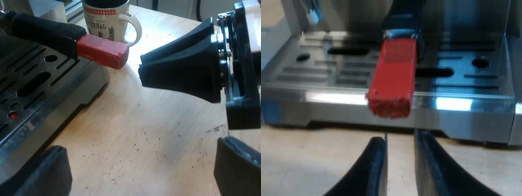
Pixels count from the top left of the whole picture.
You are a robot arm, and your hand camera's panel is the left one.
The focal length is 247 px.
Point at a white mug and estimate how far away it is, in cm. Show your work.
Position in the image: (112, 20)
Edge pixels: (86, 23), (139, 23)
Span in the image = 139 − 86 = 53 px
Physical span ≈ 9.4 cm
Distance from the camera = focal length × physical span ÷ span in the image = 247 × 9.4 ÷ 53 = 43.8 cm
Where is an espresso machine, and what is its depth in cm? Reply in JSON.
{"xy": [49, 109], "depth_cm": 31.1}
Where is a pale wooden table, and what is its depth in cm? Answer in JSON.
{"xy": [163, 123], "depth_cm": 36.5}
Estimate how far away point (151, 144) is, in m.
0.338
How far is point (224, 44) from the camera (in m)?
0.186
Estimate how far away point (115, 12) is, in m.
0.411
